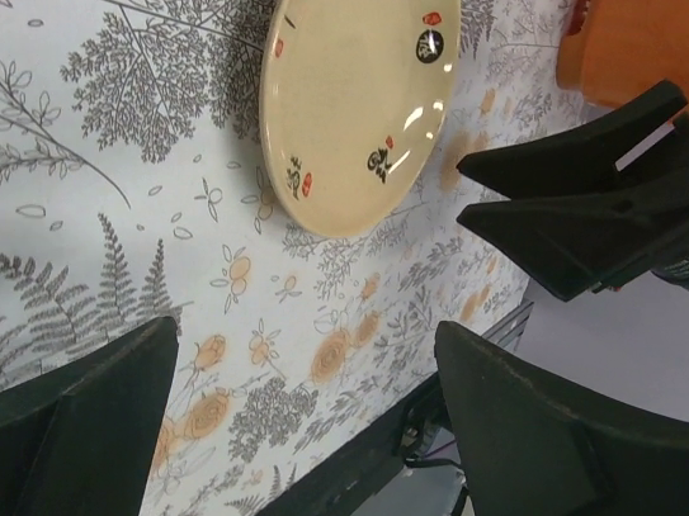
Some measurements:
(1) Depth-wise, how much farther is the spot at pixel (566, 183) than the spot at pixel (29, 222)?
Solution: 17.6 centimetres
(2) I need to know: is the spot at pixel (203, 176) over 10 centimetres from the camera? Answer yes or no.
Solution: yes
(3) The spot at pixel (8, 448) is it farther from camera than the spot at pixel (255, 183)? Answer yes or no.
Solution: no
